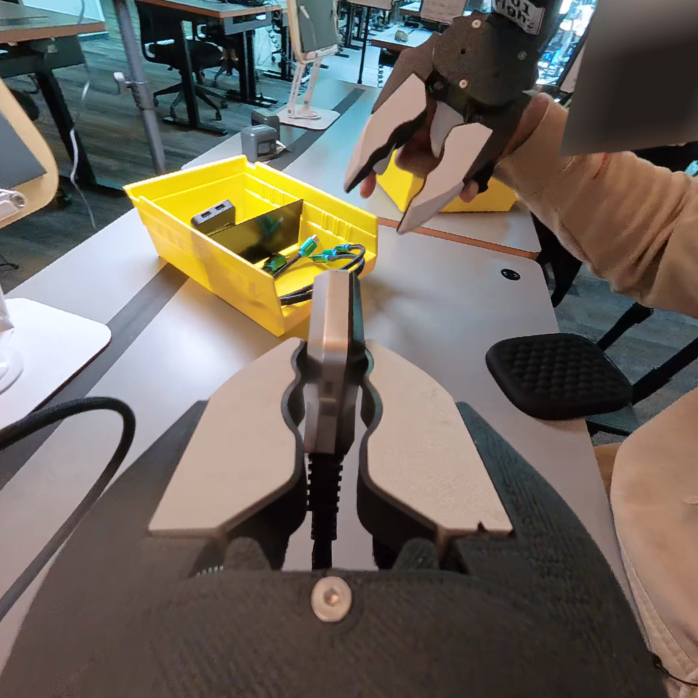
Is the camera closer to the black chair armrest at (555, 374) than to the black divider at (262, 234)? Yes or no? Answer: Yes
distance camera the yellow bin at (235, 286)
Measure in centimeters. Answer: 43.0cm
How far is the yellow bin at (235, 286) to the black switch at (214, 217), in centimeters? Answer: 8.7cm
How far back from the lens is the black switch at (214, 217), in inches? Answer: 16.5in
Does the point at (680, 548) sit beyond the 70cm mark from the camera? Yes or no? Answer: No
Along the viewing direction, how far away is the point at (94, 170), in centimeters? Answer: 221.2cm
